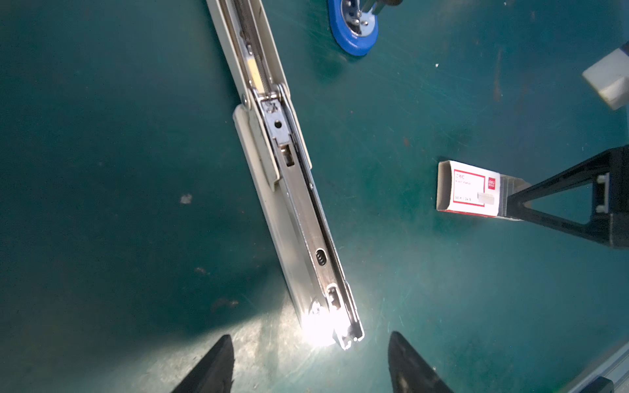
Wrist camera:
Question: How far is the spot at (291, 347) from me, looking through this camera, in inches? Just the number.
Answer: 5.7

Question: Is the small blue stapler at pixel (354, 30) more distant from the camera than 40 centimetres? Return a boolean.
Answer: false

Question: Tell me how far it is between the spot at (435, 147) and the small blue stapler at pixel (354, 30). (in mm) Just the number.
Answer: 110

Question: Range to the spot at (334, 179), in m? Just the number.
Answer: 0.157

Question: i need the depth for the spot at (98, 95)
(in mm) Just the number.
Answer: 110

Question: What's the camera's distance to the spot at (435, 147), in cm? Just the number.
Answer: 19.3

